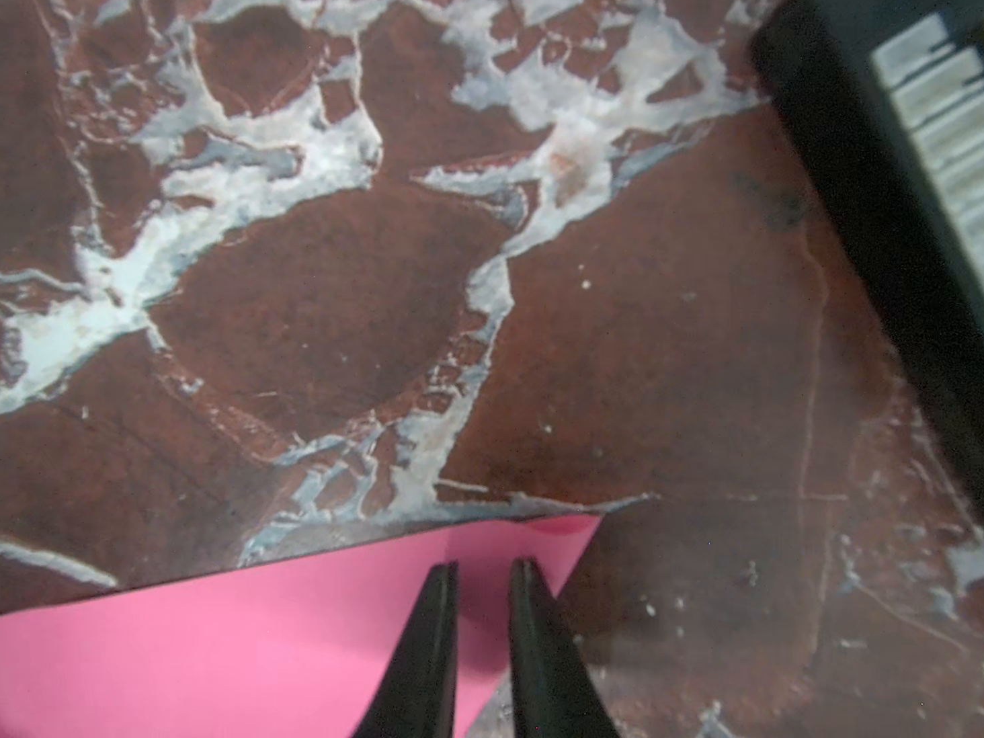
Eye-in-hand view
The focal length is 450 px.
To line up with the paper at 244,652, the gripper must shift left.
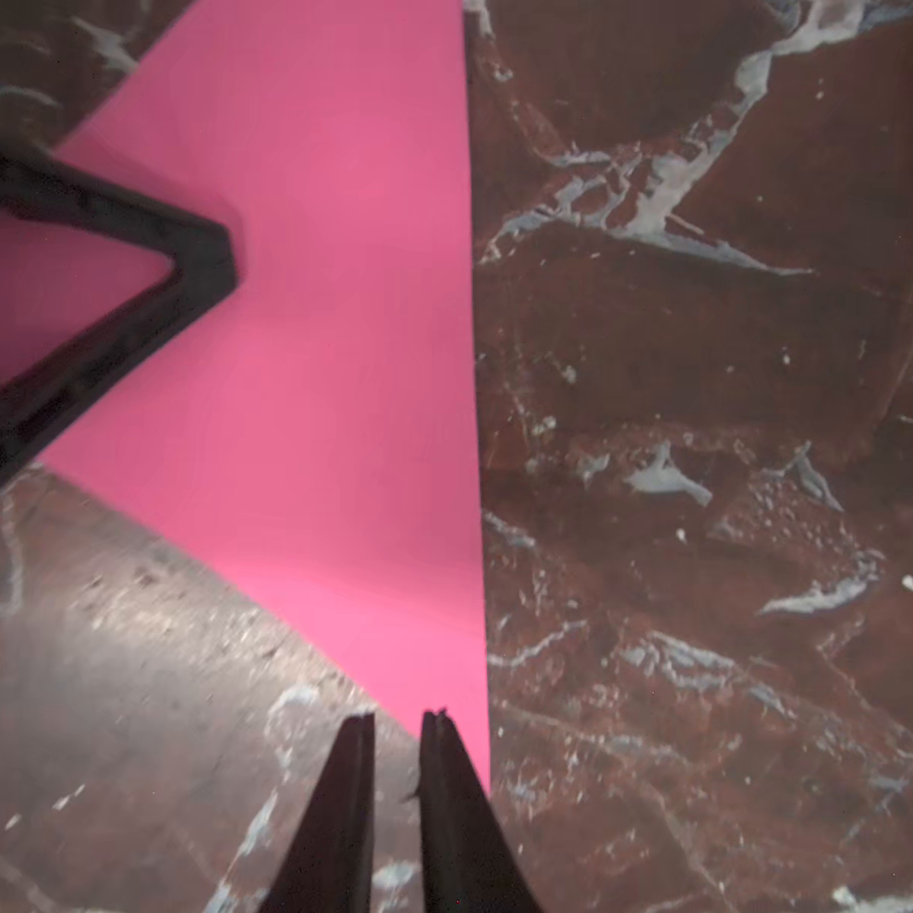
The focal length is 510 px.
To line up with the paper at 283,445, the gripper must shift left.
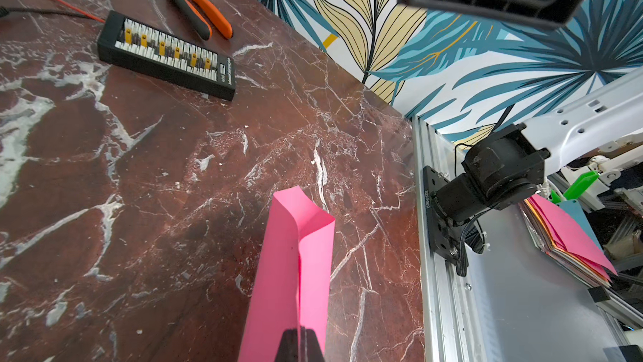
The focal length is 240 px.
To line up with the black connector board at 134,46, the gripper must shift left.
